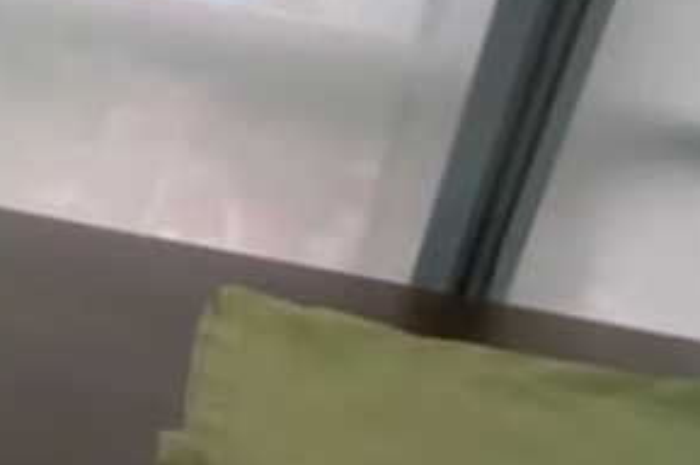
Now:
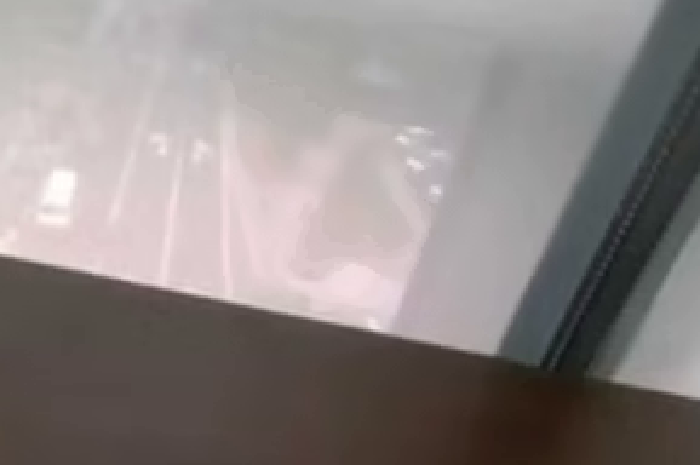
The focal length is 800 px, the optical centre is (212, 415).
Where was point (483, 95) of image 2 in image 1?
[383, 101]
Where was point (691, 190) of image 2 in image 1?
[544, 173]
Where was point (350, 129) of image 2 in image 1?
[286, 126]
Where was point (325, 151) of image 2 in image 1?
[269, 142]
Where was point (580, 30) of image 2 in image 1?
[450, 54]
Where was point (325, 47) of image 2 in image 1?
[266, 64]
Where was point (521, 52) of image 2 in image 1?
[409, 69]
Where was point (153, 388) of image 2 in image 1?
[126, 258]
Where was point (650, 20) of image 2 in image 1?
[501, 48]
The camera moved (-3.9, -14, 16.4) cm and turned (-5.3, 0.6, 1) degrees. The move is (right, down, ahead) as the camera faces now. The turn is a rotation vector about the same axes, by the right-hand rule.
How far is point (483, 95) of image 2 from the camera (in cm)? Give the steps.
In image 1: (383, 101)
Lens distortion: small
With the camera's turn undone = (383, 101) rotated by (5.3, -0.6, -1) degrees = (375, 10)
Shift in x = 375 - 483 = -108 px
Pixels from centre = 375 - 212 = 163 px
Depth = (focal length × move right - pixels from centre × move ahead) / shift = (800 × (-3.9) - 163 × 16.4) / (-108) = (-3120 - 2673.2) / (-108) = -5793.2 / (-108) = 53.6 cm
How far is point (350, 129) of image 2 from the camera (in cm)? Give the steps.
In image 1: (286, 126)
Lens distortion: small
With the camera's turn undone = (286, 126) rotated by (5.3, -0.6, -1) degrees = (274, 38)
Shift in y = 38 - 129 = -91 px
Pixels from centre = 38 - 415 = -377 px
Depth = (focal length × move down - pixels from centre × move ahead) / shift = (800 × (-14) - (-377) × 16.4) / (-91) = (-11200 - (-6182.8)) / (-91) = -5017.2 / (-91) = 55.1 cm
